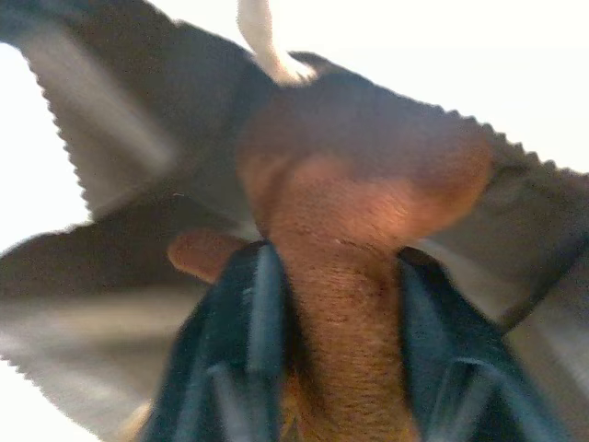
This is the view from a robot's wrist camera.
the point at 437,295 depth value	2.7 in
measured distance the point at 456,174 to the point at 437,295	1.2 in
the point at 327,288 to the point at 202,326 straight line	1.0 in
